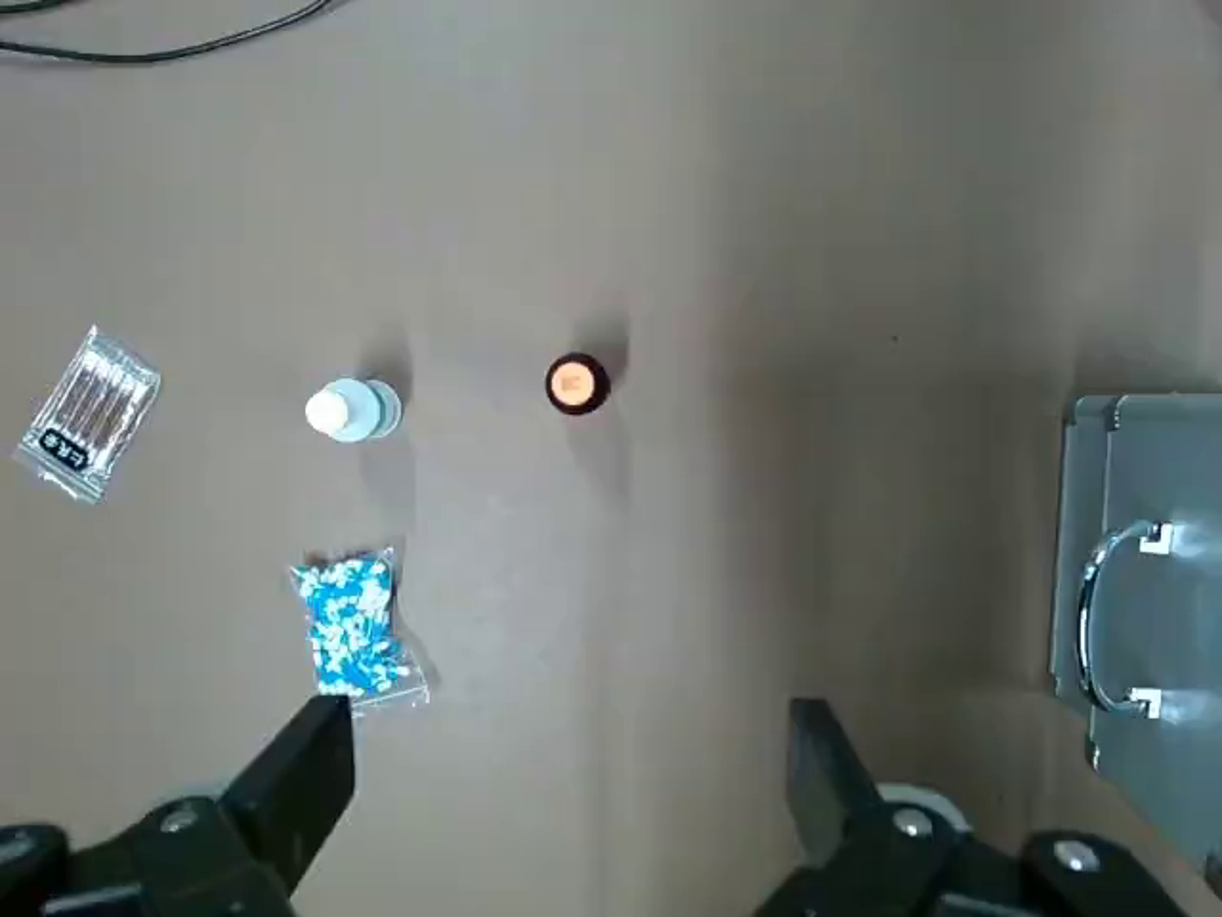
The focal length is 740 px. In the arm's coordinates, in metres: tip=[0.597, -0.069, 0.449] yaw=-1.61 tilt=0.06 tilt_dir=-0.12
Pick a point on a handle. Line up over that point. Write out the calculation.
Handle: pixel (1142, 702)
Spot straight below the gripper: (611, 491)
Gap right in the image ≈ 0.311 m
Gap up in the image ≈ -0.106 m
Image right, in the arm's axes = (cos(yaw), sin(yaw)) = (cos(-1.61), sin(-1.61)) = (-0.039, -0.999)
Image up, in the arm's axes = (-sin(yaw), cos(yaw)) = (0.999, -0.039)
Move = gap right × image right + gap up × image up = 0.311 × (-0.039, -0.999) + (-0.106) × (0.999, -0.039) = (-0.118, -0.307) m
Goal = tip + move = (0.597, -0.069) + (-0.118, -0.307) = (0.479, -0.376) m
Length of the move = √((-0.118)² + (-0.307)²) = 0.329 m
Lined up before moving (within 0.02 m)? 0.329 ≥ 0.02, so no
